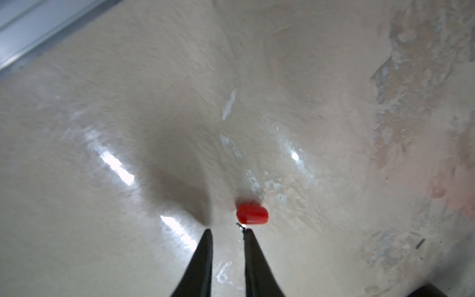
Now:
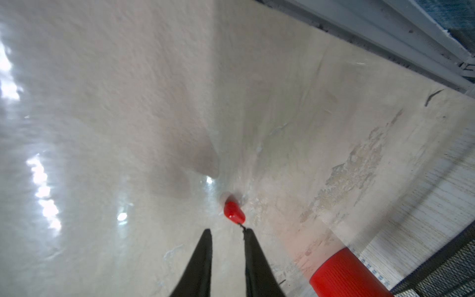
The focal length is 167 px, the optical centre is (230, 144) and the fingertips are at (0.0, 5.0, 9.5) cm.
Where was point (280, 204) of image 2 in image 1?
[318, 170]
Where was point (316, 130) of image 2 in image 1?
[287, 61]
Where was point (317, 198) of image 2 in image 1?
[381, 128]
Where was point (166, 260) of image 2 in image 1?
[224, 282]
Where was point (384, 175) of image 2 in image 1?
out of view
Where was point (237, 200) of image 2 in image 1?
[250, 198]
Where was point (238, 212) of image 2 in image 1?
[255, 212]
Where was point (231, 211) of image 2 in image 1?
[242, 216]
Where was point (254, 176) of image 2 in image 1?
[246, 166]
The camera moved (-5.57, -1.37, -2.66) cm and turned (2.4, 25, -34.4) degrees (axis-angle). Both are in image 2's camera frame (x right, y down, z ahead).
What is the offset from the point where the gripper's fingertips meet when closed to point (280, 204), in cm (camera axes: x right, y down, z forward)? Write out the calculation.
In image 1: (318, 170)
Lens distortion: small
Without the rotation = (318, 170) rotated by (-2.4, -25, 34.4) degrees = (214, 195)
Parallax in x = 214 - 280 = -66 px
Pixels from centre = 214 - 230 = -16 px
Depth = (focal length * move right - pixels from centre * move ahead) / parallax = (167 * (-5.57) - (-16) * (-2.66)) / (-66) = (-930.19 - 42.56) / (-66) = -972.75 / (-66) = 14.7 cm
Right of the camera: about 4.4 cm
Down from the camera: about 5.0 cm
Offset = (right, down, depth) - fingertips = (4.4, 5.0, 14.7) - (0.0, 5.0, 9.5) = (4.4, 0.0, 5.2) cm
Between the fingers? no
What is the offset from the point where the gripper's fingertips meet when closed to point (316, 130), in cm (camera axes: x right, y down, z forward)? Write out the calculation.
In image 1: (287, 61)
Lens distortion: small
Without the rotation = (287, 61) rotated by (-2.4, -25, 34.4) degrees = (246, 98)
Parallax in x = 246 - 316 = -70 px
Pixels from centre = 246 - 230 = 16 px
Depth = (focal length * move right - pixels from centre * move ahead) / parallax = (167 * (-5.57) - 16 * (-2.66)) / (-70) = (-930.19 - (-42.56)) / (-70) = -887.63 / (-70) = 12.7 cm
Right of the camera = (x - centre x) * depth / focal length = (316 - 230) * 12.7 / 167 = 6.5 cm
Down from the camera = (y - centre y) * depth / focal length = (130 - 144) * 12.7 / 167 = -1.1 cm
Offset = (right, down, depth) - fingertips = (6.5, -1.1, 12.7) - (0.0, 5.0, 9.5) = (6.5, -6.1, 3.2) cm
Between the fingers? no
